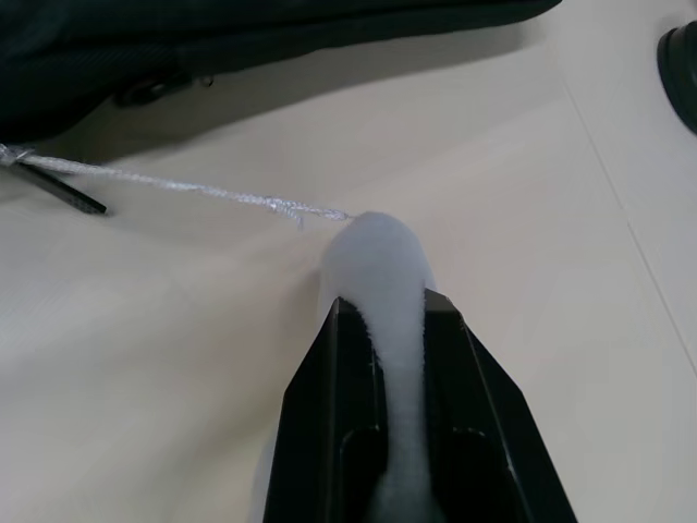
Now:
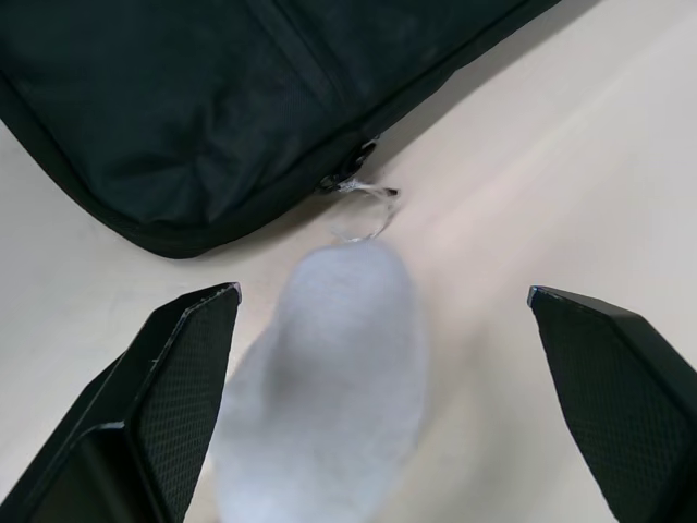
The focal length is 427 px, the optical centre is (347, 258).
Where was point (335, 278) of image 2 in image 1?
moved
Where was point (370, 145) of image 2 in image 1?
[176, 70]
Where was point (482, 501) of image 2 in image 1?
out of view
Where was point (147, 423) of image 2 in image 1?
on the gripper
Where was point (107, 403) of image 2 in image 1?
on the gripper
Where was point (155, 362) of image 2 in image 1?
on the gripper
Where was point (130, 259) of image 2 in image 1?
out of view
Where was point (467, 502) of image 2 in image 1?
out of view
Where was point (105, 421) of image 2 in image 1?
on the gripper
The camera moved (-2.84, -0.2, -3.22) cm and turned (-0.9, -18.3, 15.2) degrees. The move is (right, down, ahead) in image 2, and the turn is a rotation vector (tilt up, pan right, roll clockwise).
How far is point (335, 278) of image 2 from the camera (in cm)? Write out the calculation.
In image 1: it moved, so can't triangulate
Estimated depth ≈ 14.1 cm
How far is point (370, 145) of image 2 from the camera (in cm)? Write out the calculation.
In image 1: (176, 70)
Lens distortion: small
With the camera's turn undone = (176, 70) rotated by (0.9, 18.3, -15.2) degrees = (279, 109)
Shift in x = 279 - 370 = -91 px
Pixels from centre = 279 - 347 = -68 px
Depth = (focal length × move right - pixels from centre × move ahead) / shift = (427 × (-2.84) - (-68) × (-3.22)) / (-91) = (-1212.68 - 218.96) / (-91) = -1431.64 / (-91) = 15.7 cm
